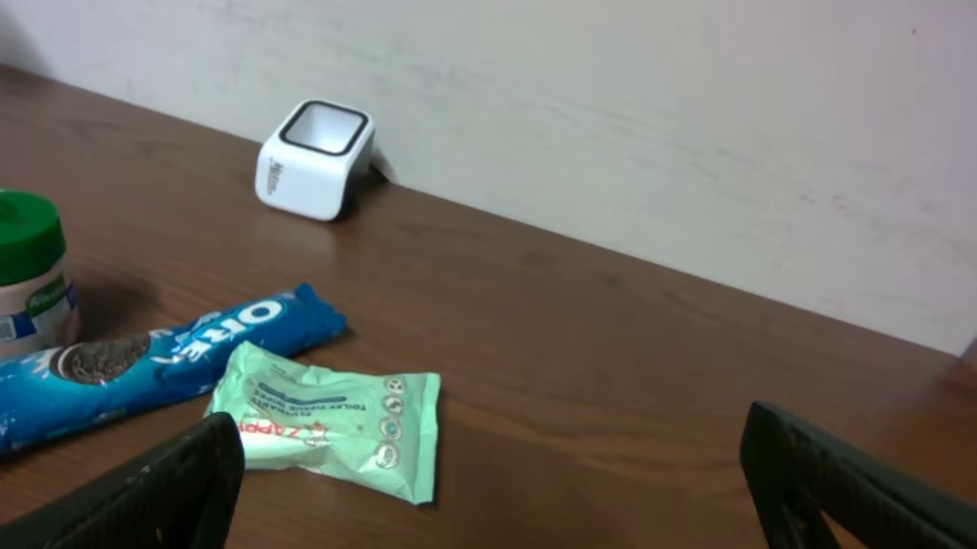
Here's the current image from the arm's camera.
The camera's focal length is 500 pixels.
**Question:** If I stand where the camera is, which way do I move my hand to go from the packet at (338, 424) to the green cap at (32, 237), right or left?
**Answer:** left

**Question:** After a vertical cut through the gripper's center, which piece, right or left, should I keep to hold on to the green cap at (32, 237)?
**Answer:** left

